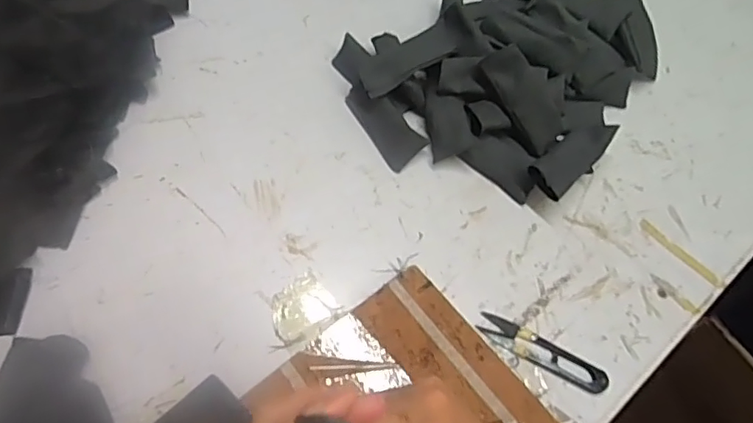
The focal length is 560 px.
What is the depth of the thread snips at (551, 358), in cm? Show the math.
Endpoints: (482, 315), (609, 382)
Real span ≈ 11.4 cm
Apparent span = √((609 − 482)² + (382 − 315)²) = 144 px
Depth = focal length × real span ÷ apparent span = 560 × 11.4 ÷ 144 = 44.3 cm
